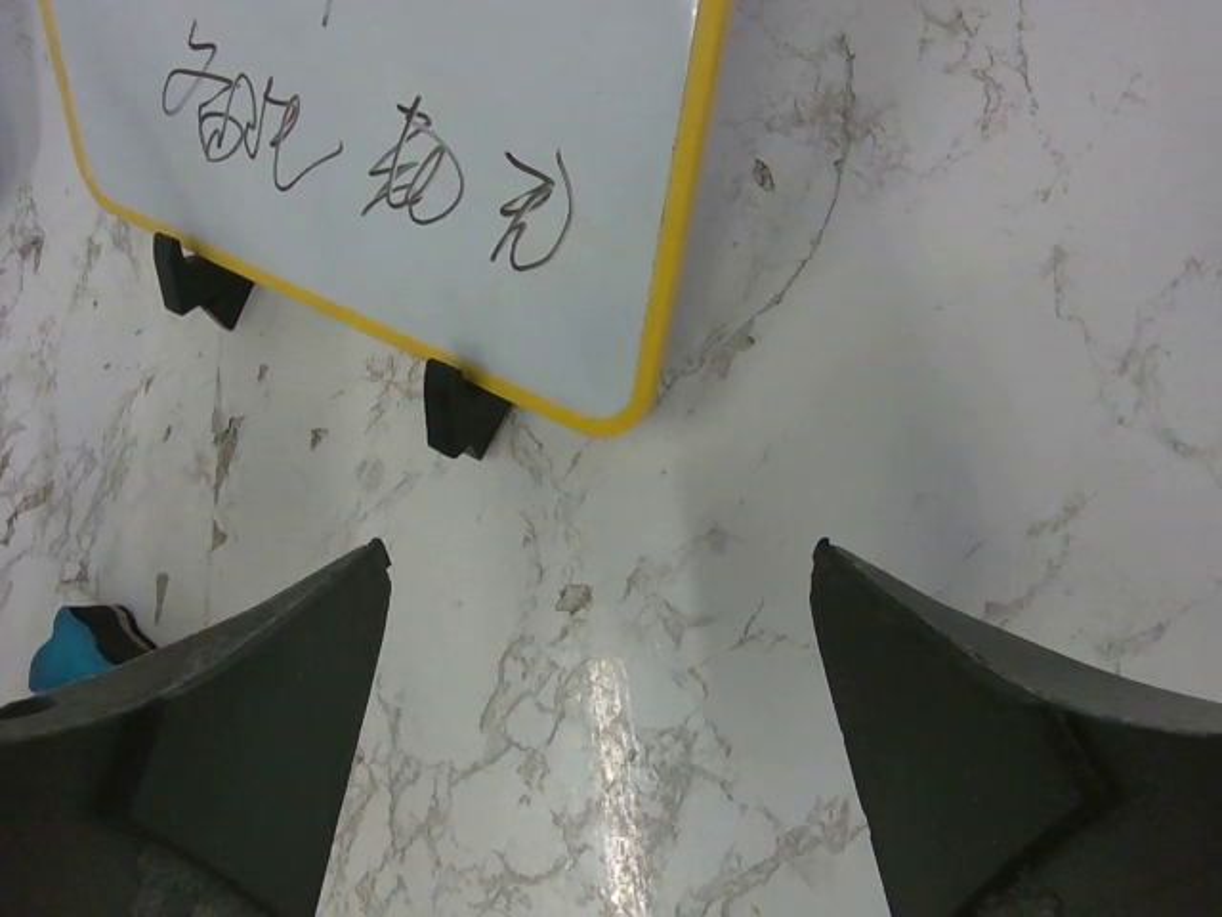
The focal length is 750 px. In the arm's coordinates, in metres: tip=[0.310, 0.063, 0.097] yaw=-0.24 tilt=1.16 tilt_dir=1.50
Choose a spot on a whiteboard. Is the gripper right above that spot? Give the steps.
Whiteboard: at (461, 176)
Spot straight below the gripper: (706, 596)
Gap right in the image: about -0.050 m
Gap up in the image: about 0.116 m
Image right, in the arm's axes = (cos(yaw), sin(yaw)) = (cos(-0.24), sin(-0.24)) = (0.971, -0.238)
Image up, in the arm's axes = (-sin(yaw), cos(yaw)) = (0.238, 0.971)
Move = gap right * image right + gap up * image up = -0.050 * (0.971, -0.238) + 0.116 * (0.238, 0.971) = (-0.021, 0.125) m
Target = tip + move = (0.310, 0.063) + (-0.021, 0.125) = (0.289, 0.188) m
Distance to move = sqrt((-0.021)^2 + 0.125^2) = 0.127 m
Lined up (within 0.02 m)? 0.127 >= 0.02, so no
